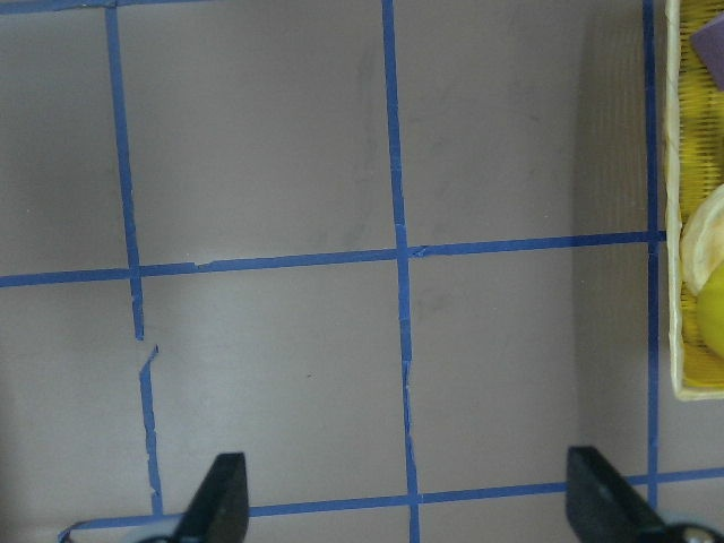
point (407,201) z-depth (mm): 481
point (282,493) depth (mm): 503
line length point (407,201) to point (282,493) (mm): 301
